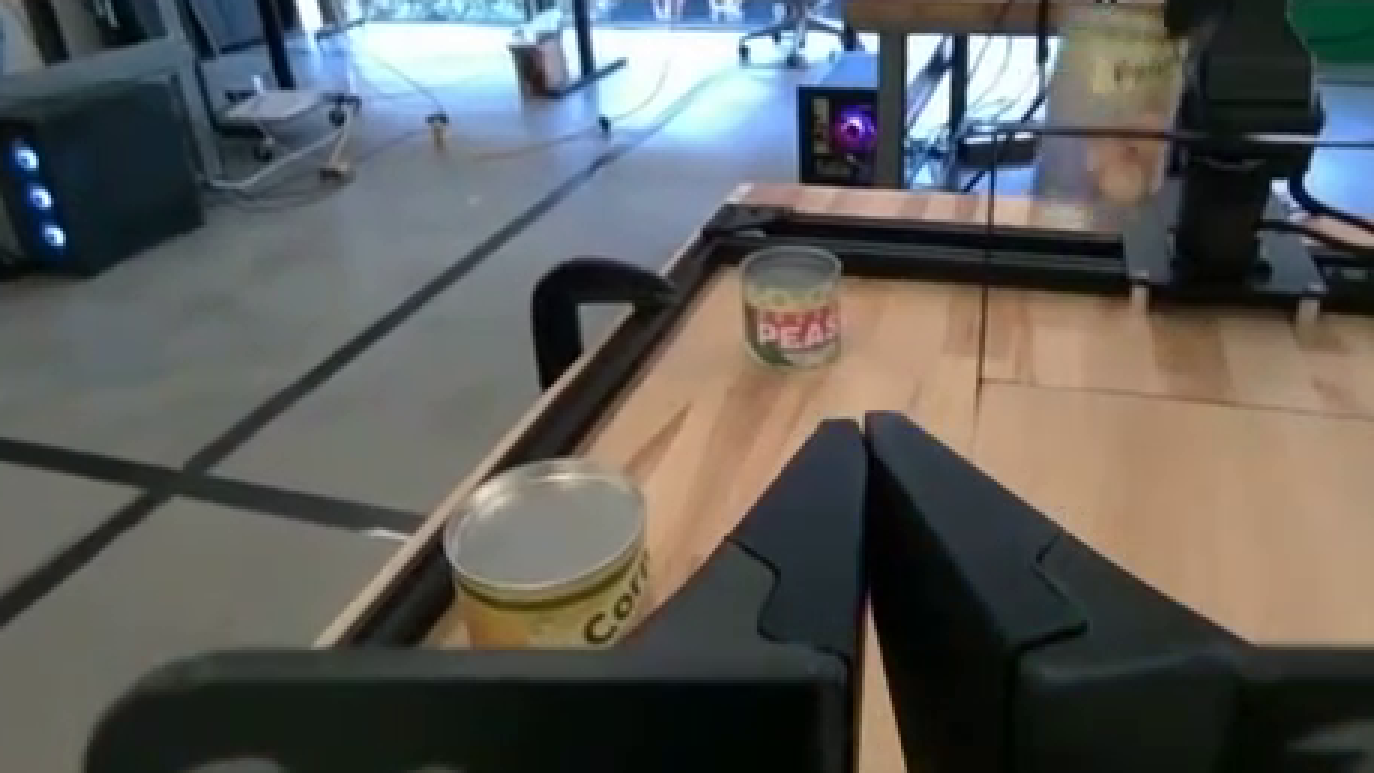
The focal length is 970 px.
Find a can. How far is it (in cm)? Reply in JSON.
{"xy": [549, 558], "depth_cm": 32.6}
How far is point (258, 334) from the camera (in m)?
2.561
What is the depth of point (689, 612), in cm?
6.4
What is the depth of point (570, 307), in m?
0.666
